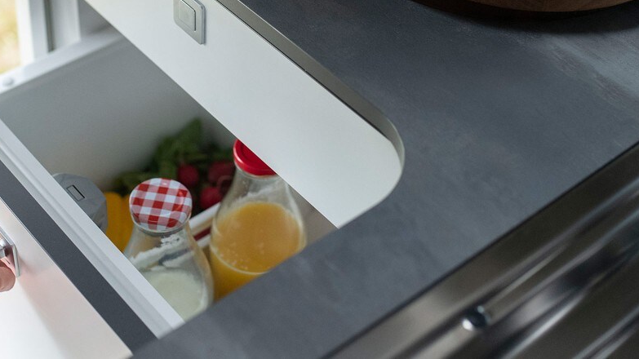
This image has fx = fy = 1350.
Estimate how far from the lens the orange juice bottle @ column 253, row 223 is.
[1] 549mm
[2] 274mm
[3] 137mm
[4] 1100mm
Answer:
4
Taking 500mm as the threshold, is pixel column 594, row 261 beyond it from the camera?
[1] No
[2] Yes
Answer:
2
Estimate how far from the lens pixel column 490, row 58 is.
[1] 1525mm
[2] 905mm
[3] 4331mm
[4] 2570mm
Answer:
2
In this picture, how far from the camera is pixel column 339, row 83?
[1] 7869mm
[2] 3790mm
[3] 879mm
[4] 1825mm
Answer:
3
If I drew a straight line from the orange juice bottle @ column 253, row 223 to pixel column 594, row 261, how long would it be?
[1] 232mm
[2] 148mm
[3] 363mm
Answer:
3
